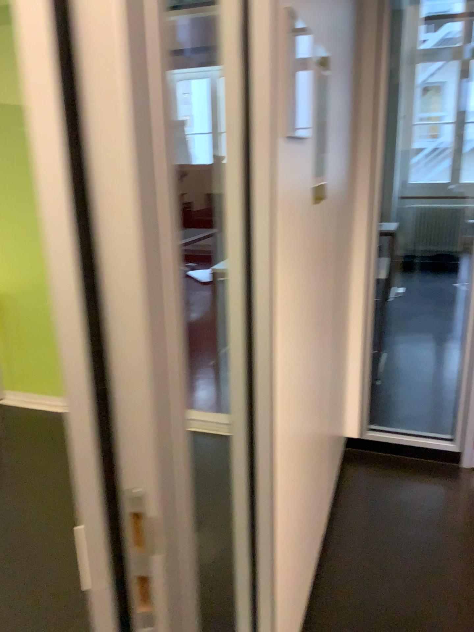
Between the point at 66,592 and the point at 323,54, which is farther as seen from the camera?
the point at 66,592

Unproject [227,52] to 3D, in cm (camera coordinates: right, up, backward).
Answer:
(-1, 40, -81)

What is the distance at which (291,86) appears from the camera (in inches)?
37.1

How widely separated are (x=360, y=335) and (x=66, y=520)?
160 centimetres

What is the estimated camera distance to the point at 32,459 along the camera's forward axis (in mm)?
2717

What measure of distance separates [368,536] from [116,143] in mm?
2036

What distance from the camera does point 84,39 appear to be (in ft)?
1.46

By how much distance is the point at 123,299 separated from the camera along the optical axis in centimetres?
52

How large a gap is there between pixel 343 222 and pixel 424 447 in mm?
1192

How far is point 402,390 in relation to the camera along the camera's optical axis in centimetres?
348

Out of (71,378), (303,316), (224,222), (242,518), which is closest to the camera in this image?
(71,378)

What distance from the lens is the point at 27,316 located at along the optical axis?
3158 mm

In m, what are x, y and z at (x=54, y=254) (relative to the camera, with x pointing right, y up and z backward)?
(-0.17, 0.05, -0.50)

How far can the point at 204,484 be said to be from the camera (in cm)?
212

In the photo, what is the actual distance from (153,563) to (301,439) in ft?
3.21

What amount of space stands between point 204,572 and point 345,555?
1.79ft

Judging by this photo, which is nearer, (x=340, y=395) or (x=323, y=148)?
(x=323, y=148)

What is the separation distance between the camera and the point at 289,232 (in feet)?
3.65

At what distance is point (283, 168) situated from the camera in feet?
3.18

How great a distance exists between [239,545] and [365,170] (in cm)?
179

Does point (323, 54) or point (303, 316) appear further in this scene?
point (323, 54)

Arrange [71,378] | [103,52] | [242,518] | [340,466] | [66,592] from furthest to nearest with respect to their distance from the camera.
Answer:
[340,466] → [66,592] → [242,518] → [71,378] → [103,52]

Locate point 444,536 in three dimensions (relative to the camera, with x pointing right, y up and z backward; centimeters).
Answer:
(83, -90, -208)
